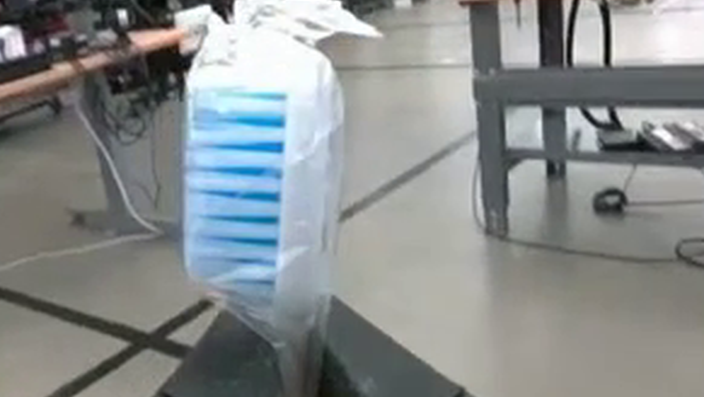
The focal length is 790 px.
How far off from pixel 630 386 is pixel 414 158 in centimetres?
185.9

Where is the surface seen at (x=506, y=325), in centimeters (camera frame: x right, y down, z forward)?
(39.6, 33.8, 220.0)

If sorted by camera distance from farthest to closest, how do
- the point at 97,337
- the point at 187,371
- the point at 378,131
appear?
the point at 378,131 → the point at 97,337 → the point at 187,371

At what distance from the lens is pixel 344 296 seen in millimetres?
2438

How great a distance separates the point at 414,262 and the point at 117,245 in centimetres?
120.8

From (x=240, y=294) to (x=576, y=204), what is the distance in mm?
2932

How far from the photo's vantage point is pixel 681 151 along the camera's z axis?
2506 millimetres

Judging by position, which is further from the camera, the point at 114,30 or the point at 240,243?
the point at 114,30

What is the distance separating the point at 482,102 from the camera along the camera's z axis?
2620 millimetres

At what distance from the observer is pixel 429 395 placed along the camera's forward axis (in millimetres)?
77

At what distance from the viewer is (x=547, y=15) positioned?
2.635m

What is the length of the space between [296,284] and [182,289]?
260.1cm

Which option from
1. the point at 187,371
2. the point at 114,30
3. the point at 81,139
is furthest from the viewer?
the point at 81,139

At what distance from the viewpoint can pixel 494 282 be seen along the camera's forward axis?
244.8cm

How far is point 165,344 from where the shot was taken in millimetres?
2260

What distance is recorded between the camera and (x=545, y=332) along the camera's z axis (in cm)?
214.3

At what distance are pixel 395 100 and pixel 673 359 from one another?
287.2 cm

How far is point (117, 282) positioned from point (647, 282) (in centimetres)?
168.2

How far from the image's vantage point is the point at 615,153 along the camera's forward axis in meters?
2.655

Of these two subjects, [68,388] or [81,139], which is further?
[81,139]

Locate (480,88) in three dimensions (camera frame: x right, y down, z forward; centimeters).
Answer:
(39.0, -35.1, 260.7)

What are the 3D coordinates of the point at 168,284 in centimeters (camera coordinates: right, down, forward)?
(-64.3, 29.9, 265.9)

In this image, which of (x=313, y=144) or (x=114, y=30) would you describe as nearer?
(x=313, y=144)
